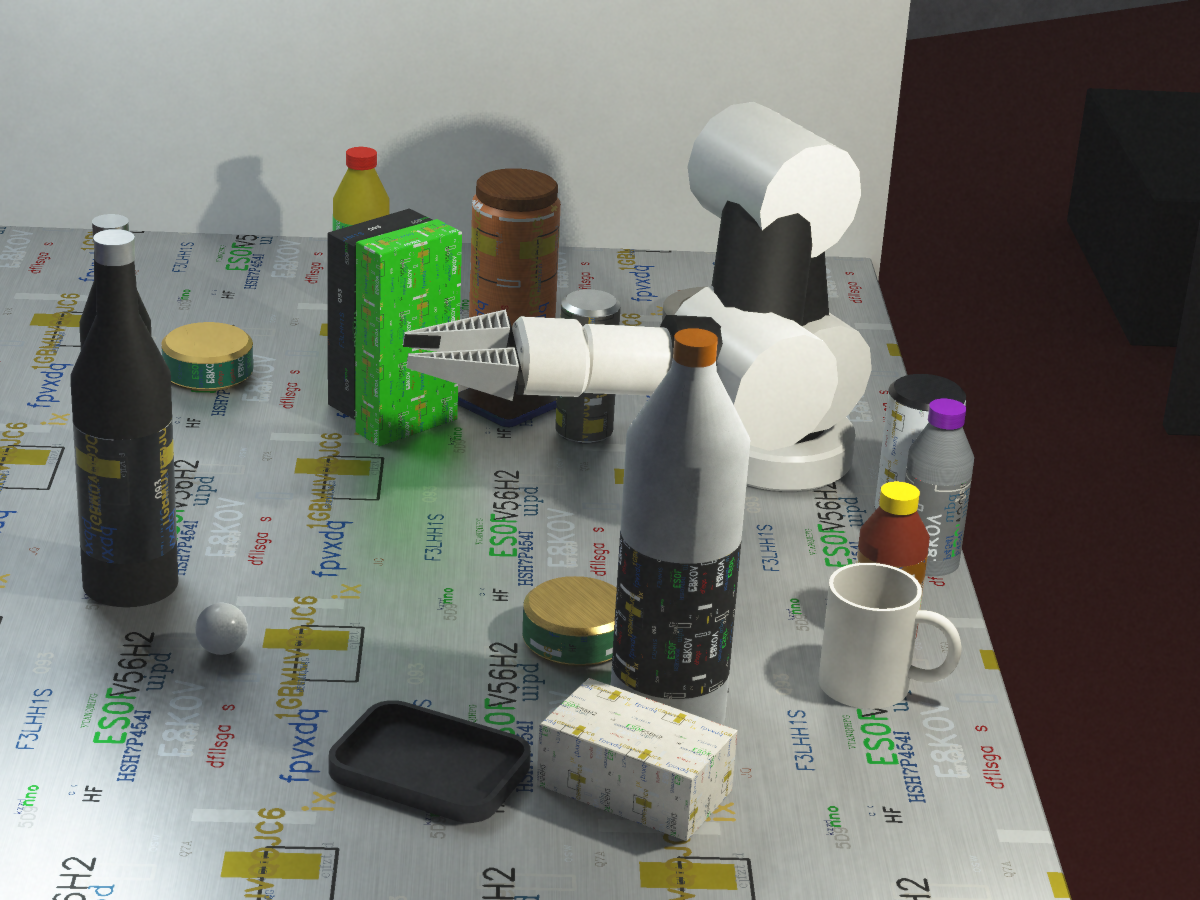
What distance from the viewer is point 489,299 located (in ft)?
7.689

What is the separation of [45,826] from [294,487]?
1.657 ft

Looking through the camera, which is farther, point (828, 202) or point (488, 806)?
point (828, 202)

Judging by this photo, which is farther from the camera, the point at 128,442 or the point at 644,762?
the point at 128,442

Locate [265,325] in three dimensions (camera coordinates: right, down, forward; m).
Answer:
(-0.331, -0.123, 2.362)

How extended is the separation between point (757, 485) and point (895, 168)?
2917mm

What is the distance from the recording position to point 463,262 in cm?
252.3

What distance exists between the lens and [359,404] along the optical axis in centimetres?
215.4

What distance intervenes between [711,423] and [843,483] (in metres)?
0.498

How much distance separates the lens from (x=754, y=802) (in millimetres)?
1705

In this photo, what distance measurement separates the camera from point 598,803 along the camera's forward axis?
168.7 centimetres

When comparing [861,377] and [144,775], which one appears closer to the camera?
[144,775]

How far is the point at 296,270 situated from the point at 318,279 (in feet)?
0.105

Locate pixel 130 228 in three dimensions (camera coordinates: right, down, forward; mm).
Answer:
(-501, -236, 2552)

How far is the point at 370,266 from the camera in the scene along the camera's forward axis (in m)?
2.078

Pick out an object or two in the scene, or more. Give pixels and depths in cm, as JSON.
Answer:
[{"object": "bottle", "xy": [942, 482], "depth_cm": 195.6}, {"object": "can", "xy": [570, 620], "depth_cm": 184.2}]

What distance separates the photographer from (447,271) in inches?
83.57

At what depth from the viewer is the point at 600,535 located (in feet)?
6.660
